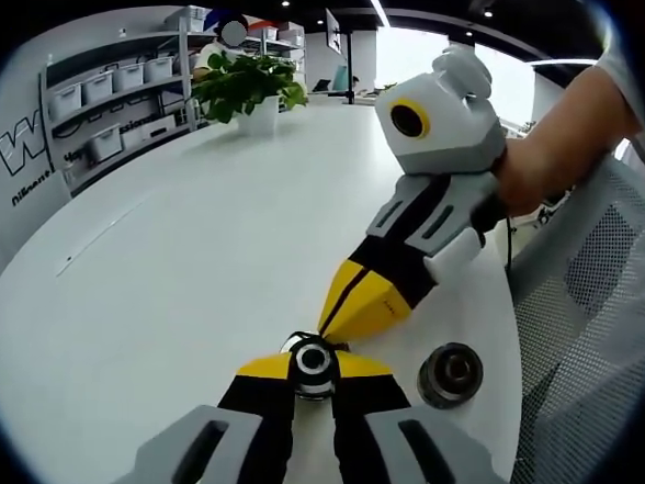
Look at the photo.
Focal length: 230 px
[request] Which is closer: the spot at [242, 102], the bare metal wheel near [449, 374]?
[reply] the bare metal wheel near [449, 374]
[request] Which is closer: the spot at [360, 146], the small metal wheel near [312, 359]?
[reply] the small metal wheel near [312, 359]
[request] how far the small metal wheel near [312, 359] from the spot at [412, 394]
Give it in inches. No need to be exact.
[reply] approx. 3 inches
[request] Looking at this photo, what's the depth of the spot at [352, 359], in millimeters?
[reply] approx. 97 millimeters
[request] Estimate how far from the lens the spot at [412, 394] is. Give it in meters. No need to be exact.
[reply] approx. 0.11 meters
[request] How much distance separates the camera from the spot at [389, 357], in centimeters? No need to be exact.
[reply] approx. 14 centimeters
